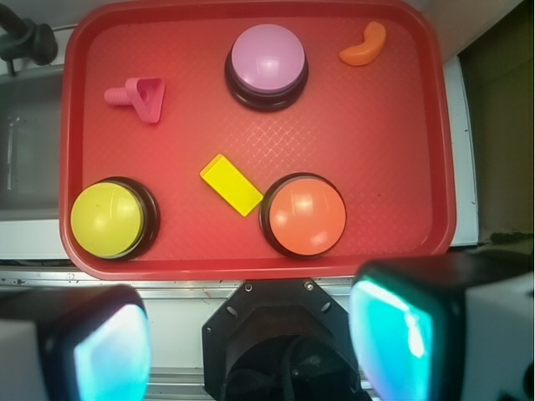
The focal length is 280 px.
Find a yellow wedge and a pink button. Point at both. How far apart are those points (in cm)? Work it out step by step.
Yellow wedge: at (231, 184), depth ≈ 28.6 cm
Pink button: at (267, 64), depth ≈ 26.6 cm
Difference across the image ≈ 12.2 cm
Depth difference = 28.6 - 26.6 = 2.0 cm
Straight-line distance = √(difference across the image² + depth difference²) = √(12.2² + 2.0²) = 12.4 cm
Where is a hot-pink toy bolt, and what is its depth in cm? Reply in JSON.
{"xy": [138, 96], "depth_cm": 27.4}
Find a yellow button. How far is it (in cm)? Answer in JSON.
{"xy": [108, 220], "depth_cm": 25.2}
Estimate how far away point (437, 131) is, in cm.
29.0
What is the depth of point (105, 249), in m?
0.253
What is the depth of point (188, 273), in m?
0.275
